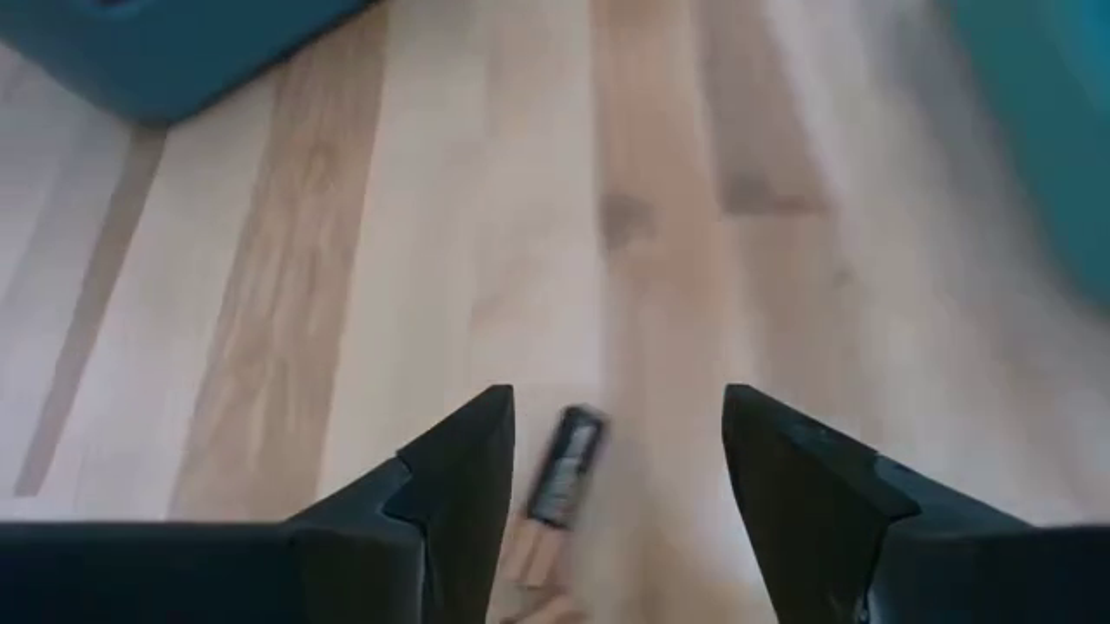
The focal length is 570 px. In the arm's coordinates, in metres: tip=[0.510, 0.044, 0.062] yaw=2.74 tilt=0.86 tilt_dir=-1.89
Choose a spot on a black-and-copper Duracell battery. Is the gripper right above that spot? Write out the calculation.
Black-and-copper Duracell battery: at (545, 526)
Spot straight below the gripper: (620, 475)
Gap right in the image ~ -0.021 m
Gap up in the image ~ -0.013 m
Image right, in the arm's axes = (cos(yaw), sin(yaw)) = (cos(2.74), sin(2.74)) = (-0.920, 0.391)
Image up, in the arm's axes = (-sin(yaw), cos(yaw)) = (-0.391, -0.920)
Move = gap right * image right + gap up * image up = -0.021 * (-0.920, 0.391) + (-0.013) * (-0.391, -0.920) = (0.024, 0.004) m
Goal = tip + move = (0.510, 0.044) + (0.024, 0.004) = (0.534, 0.048) m
Length of the move = sqrt(0.024**2 + 0.004**2) = 0.024 m
Lined up (within 0.02 m)? 0.024 >= 0.02, so no
